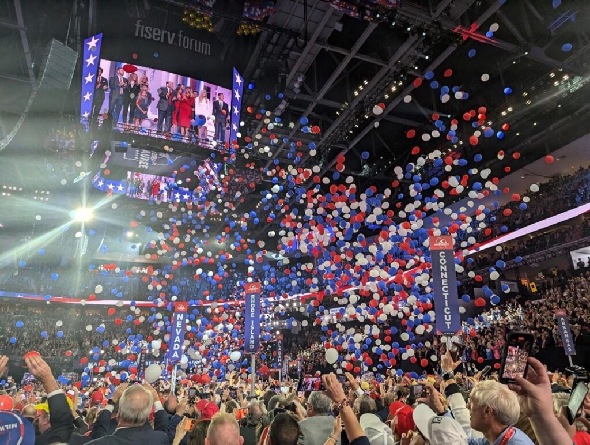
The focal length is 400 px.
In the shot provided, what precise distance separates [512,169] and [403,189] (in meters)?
3.49

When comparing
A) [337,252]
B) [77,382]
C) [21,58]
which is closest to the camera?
[21,58]

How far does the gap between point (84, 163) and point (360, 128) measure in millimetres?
7356

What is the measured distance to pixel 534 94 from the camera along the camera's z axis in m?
9.27

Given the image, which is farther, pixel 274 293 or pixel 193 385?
pixel 274 293

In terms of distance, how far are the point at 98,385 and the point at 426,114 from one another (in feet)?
39.8

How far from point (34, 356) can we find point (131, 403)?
571 mm

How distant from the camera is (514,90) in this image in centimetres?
993

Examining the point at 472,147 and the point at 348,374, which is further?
the point at 472,147

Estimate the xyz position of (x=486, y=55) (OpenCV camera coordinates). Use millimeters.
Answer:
(4551, -3988, 9508)

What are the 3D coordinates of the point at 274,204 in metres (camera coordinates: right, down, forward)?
(-0.79, -0.70, 15.32)

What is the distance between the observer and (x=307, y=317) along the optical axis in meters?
22.7

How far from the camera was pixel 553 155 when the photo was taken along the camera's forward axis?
41.9 feet

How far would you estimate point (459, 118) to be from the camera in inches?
433

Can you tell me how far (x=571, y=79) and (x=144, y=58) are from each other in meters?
9.39

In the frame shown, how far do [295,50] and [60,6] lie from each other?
452cm

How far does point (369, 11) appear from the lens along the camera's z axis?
7109 millimetres

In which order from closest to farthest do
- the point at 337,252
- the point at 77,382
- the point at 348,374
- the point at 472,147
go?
the point at 348,374 < the point at 472,147 < the point at 77,382 < the point at 337,252

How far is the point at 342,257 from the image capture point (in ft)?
39.1

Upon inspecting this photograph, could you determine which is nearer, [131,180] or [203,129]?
[203,129]

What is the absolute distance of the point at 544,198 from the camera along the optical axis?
45.0 feet

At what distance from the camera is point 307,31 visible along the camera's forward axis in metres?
8.58

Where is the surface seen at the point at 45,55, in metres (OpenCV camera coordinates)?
(-3.63, -2.43, 5.80)
